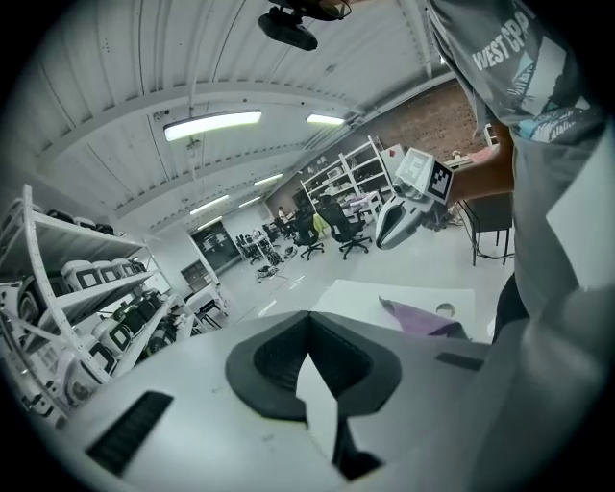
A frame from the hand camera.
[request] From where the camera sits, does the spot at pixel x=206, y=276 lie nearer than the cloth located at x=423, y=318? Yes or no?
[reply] no
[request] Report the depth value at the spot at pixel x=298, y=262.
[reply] Close to 3.46 metres.
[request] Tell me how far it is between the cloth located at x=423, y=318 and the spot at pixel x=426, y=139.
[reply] Just about 4.48 metres.
